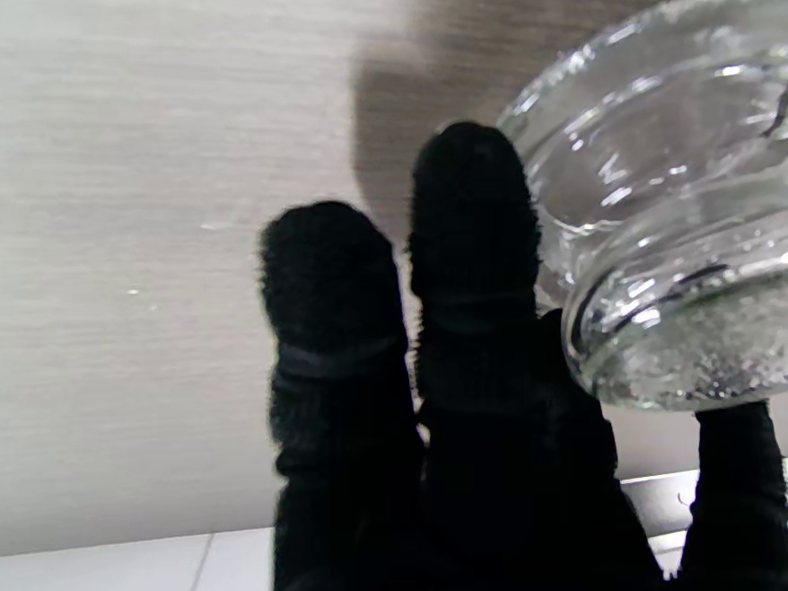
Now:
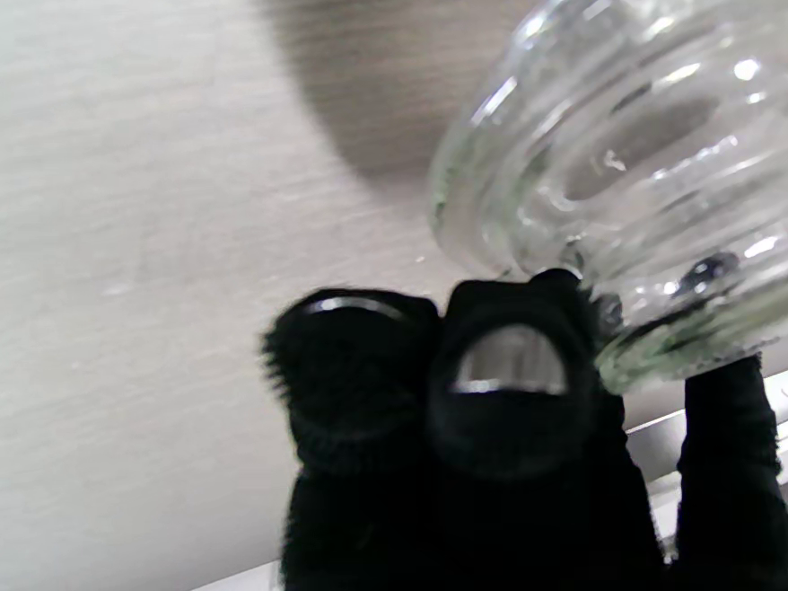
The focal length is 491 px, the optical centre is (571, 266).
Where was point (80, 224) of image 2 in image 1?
[213, 149]
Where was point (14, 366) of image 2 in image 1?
[71, 277]
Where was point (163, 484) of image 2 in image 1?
[153, 432]
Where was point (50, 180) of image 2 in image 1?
[207, 96]
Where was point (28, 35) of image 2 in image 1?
out of view
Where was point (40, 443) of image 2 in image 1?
[56, 362]
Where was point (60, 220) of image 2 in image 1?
[196, 139]
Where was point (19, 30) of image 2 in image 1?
out of view
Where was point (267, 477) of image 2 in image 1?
[255, 448]
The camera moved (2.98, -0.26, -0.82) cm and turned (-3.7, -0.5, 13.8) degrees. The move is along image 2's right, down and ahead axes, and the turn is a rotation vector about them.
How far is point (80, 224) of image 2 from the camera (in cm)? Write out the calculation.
Same point in image 1: (213, 149)
Lens distortion: too large to triangulate
Depth ≈ 9.7 cm
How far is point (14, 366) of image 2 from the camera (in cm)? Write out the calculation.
Same point in image 1: (71, 277)
Lens distortion: too large to triangulate
Depth ≈ 12.2 cm
